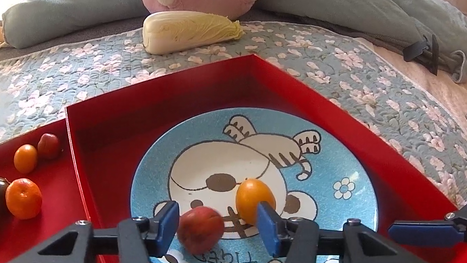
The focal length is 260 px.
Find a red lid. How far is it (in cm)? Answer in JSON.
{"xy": [55, 207], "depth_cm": 20.6}
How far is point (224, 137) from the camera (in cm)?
26.7
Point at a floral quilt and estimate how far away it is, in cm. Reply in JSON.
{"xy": [374, 91], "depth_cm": 38.7}
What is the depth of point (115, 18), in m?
0.624
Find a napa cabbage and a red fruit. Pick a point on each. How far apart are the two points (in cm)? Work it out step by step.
Napa cabbage: at (191, 32), depth: about 44.7 cm
Red fruit: at (201, 230), depth: about 16.7 cm
Offset in the image plane: about 27.2 cm
Depth offset = 44.7 - 16.7 = 28.0 cm
Total distance = sqrt(offset in the image plane^2 + depth offset^2) = sqrt(27.2^2 + 28.0^2) = 39.0 cm
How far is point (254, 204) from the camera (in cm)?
18.8
